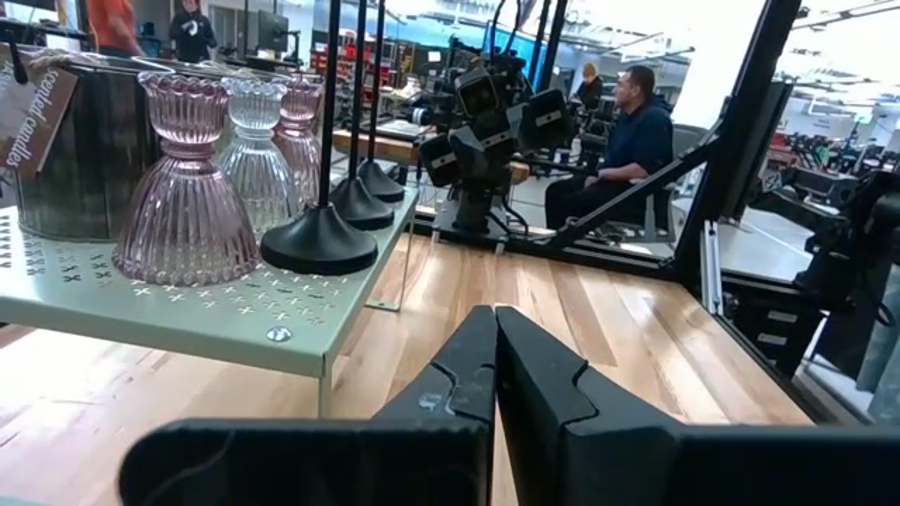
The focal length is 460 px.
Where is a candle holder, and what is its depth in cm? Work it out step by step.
Position in the image: (186, 246)
Edge pixels: (182, 284), (211, 81)
Apparent size = √((211 − 182)² + (284 − 81)²) = 205 px
Physical size ≈ 9.6 cm
Depth = focal length × physical size ÷ apparent size = 460 × 9.6 ÷ 205 = 21.5 cm
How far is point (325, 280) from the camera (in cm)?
25.0
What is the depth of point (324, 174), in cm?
26.7
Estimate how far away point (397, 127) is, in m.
2.051
